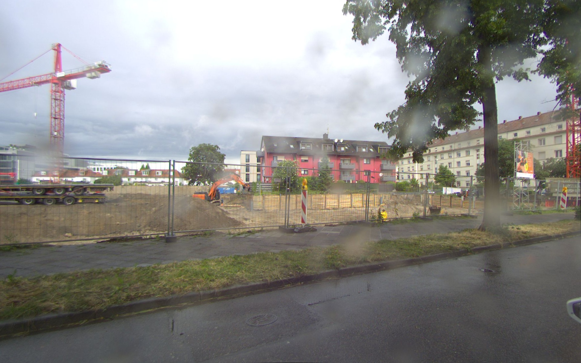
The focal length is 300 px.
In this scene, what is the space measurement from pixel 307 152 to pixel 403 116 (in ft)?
193

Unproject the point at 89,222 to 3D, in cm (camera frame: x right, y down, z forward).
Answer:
(-1754, 318, 2567)

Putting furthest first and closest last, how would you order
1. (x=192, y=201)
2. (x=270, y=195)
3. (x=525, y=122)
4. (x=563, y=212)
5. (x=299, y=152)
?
(x=525, y=122) > (x=299, y=152) > (x=270, y=195) > (x=192, y=201) > (x=563, y=212)

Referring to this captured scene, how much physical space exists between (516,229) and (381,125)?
210 inches

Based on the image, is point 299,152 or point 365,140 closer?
point 299,152

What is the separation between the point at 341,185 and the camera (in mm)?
59857

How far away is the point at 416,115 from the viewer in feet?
30.8

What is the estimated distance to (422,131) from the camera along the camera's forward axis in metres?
9.29

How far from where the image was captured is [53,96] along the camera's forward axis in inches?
2900

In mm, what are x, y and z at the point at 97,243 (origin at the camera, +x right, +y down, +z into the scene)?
(-13693, 4044, 20865)

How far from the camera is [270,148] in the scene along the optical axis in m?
67.7

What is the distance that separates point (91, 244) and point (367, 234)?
66.4ft

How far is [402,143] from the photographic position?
973cm

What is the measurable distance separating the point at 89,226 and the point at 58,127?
65176 mm

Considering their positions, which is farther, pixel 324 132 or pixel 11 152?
pixel 324 132

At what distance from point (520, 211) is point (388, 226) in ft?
39.6

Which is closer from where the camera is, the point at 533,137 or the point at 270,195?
the point at 270,195

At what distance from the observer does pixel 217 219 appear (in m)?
29.5

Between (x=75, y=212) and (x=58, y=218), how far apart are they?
1267mm

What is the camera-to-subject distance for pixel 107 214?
2674 centimetres

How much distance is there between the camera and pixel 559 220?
12750mm

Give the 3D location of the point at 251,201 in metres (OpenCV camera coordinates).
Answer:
(-6.34, 2.66, 45.46)

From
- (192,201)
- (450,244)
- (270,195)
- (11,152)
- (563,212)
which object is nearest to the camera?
(11,152)
